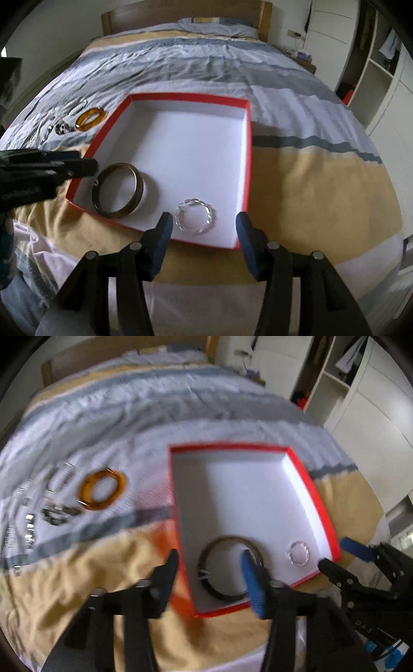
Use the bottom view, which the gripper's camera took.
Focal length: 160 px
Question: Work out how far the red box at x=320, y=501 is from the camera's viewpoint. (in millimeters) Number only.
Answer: 201

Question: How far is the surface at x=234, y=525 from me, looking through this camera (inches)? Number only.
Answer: 8

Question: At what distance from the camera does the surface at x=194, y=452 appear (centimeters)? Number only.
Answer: 22

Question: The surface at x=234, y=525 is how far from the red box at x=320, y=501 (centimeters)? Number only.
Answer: 14

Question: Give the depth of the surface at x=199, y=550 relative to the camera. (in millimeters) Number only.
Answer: 180

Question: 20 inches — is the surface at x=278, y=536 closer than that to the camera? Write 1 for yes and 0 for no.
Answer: 1

